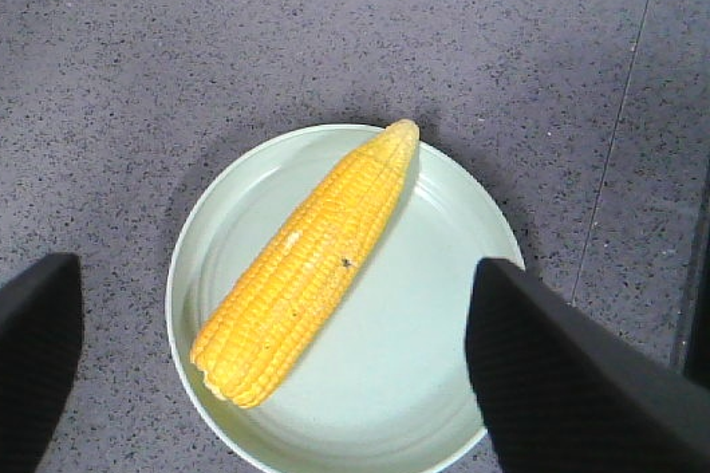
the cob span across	0.047 m
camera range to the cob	0.338 m
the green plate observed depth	0.354 m
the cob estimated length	0.181 m
